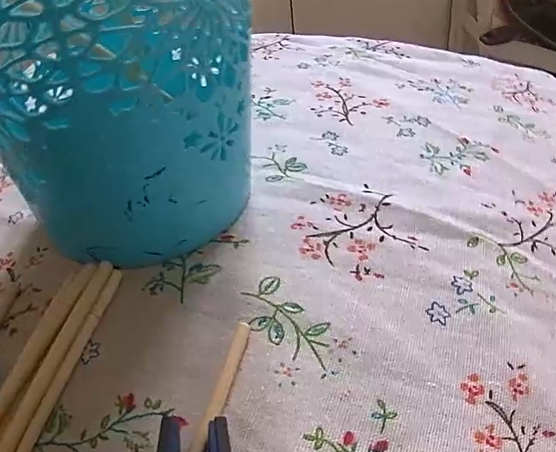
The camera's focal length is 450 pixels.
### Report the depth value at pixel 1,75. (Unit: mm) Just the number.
108

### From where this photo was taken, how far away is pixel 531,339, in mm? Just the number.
147

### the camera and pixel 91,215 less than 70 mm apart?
no

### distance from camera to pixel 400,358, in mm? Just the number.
144

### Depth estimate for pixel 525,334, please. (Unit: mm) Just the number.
149

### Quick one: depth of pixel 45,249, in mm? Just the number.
186

